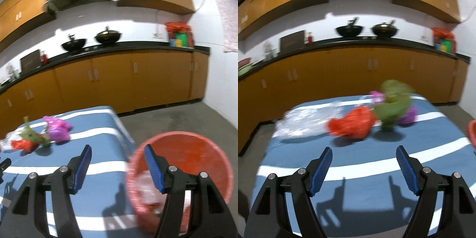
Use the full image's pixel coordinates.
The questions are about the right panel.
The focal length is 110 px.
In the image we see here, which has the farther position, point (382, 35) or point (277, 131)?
point (382, 35)

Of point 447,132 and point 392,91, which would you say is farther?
point 447,132

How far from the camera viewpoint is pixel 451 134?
230mm

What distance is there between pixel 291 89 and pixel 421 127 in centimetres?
114.3

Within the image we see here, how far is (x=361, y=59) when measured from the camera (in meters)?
0.905

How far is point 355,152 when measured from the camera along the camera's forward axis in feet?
0.732

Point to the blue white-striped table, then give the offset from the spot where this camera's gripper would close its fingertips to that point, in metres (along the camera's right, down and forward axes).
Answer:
(295, 157), offset (-0.144, 0.049, 0.081)

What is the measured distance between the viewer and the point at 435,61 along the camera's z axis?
3.001ft

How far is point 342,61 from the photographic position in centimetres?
89.9

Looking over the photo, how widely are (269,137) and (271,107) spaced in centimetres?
33.9

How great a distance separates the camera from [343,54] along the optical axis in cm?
86.0

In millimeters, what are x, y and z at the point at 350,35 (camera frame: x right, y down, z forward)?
(-83, -873, 955)

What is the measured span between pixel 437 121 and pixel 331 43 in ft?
3.084

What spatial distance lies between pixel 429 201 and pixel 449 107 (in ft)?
5.987

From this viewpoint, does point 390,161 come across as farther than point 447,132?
No

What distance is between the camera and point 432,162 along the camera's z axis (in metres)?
0.179

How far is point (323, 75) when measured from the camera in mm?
954

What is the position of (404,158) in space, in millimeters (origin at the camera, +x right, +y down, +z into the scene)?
(41, 34, 88)
